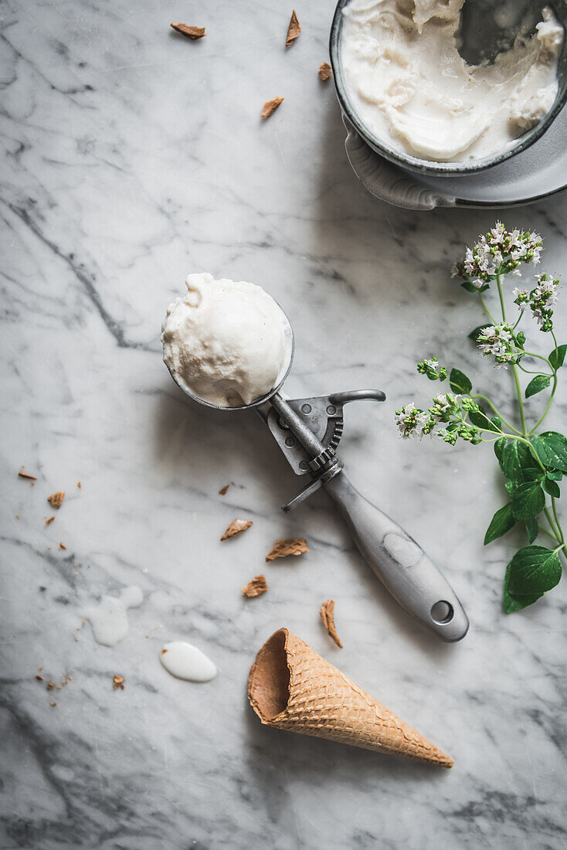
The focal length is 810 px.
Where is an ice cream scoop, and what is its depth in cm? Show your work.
Pixel: (303, 438)
Edge pixels: (188, 280), (463, 637)
Apparent size = √((463 - 188)² + (637 - 280)²) = 451 px
True size ≈ 21.8 cm
Distance = focal length · true size / apparent size = 810 · 21.8 / 451 = 39.2 cm
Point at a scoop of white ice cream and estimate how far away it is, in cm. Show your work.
Pixel: (226, 341)
Edge pixels: (177, 298), (277, 385)
Apparent size = √((277 - 177)² + (385 - 298)²) = 133 px
True size ≈ 6.1 cm
Distance = focal length · true size / apparent size = 810 · 6.1 / 133 = 37.2 cm
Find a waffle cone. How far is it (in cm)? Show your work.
Pixel: (327, 703)
Edge pixels: (253, 664), (450, 766)
Apparent size = √((450 - 253)² + (766 - 664)²) = 222 px
True size ≈ 10.7 cm
Distance = focal length · true size / apparent size = 810 · 10.7 / 222 = 39.0 cm
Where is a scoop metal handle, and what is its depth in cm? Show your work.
Pixel: (387, 545)
Edge pixels: (271, 398), (460, 639)
Apparent size = √((460 - 271)² + (639 - 398)²) = 306 px
True size ≈ 15.1 cm
Distance = focal length · true size / apparent size = 810 · 15.1 / 306 = 40.0 cm
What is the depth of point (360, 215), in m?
0.41
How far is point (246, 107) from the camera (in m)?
0.41
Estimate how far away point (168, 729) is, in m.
0.41
